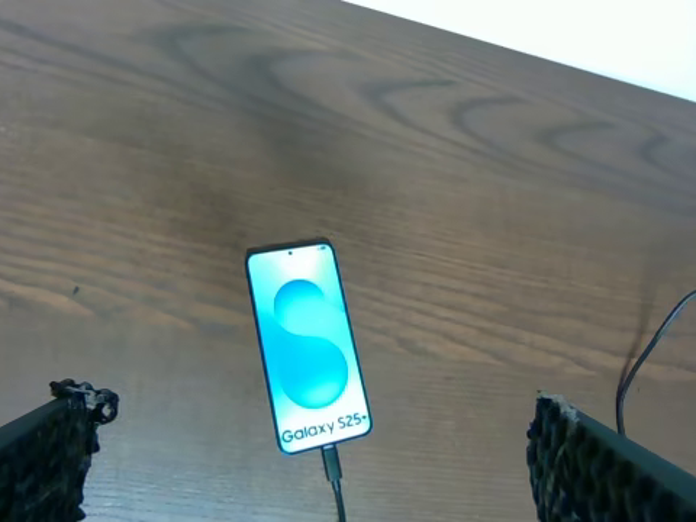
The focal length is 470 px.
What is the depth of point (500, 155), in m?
0.486
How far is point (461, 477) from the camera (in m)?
0.386
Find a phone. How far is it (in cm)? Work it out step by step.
Location: (313, 382)
Endpoints: (288, 244), (327, 443)
Span in pixels = √((327 − 288)² + (443 − 244)²) = 203 px
Physical span ≈ 16.0 cm
Distance from the camera = focal length × physical span / span in pixels = 470 × 16.0 / 203 = 37.0 cm
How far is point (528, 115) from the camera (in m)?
0.510
